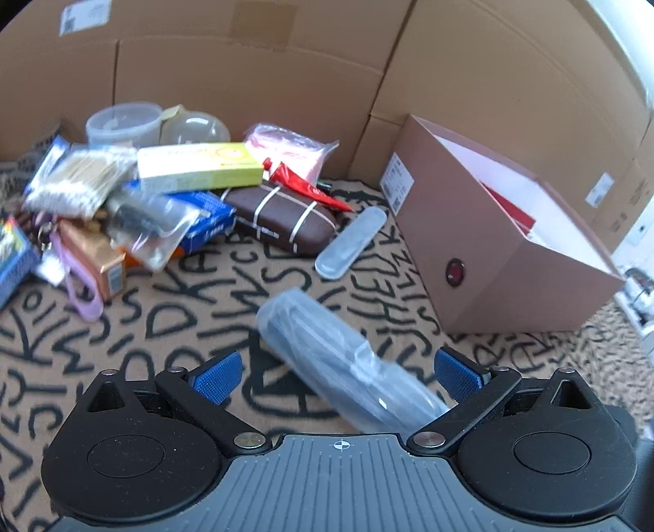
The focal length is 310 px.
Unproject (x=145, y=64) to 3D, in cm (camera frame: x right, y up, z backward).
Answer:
(-22.9, 25.1, -23.9)

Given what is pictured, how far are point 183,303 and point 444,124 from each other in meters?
0.401

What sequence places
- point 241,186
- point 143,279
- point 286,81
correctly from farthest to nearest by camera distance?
point 286,81, point 241,186, point 143,279

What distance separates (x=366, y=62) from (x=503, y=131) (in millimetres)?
248

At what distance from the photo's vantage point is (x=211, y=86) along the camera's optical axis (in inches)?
11.36

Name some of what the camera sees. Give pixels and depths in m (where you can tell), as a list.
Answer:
- brown case [282, 219]: 0.273 m
- open brown cardboard box [491, 233]: 0.227 m
- orange box [94, 258]: 0.167 m
- clear oblong case [352, 242]
- yellow box [196, 166]: 0.243 m
- blue packet [209, 225]: 0.226 m

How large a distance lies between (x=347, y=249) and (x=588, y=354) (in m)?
0.402

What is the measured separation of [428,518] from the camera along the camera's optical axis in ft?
0.119

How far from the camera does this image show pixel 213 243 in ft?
0.871

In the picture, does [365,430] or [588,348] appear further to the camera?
[588,348]

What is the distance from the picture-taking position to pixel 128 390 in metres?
0.072

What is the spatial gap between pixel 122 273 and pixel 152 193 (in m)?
0.074

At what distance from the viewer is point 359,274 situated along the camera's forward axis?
0.291 meters

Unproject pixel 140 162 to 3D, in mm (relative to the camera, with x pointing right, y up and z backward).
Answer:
(-182, 106, -222)

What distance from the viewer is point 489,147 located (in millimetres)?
416

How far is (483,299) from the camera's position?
238 millimetres

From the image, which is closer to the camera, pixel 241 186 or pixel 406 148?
pixel 241 186

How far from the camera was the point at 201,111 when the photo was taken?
308mm
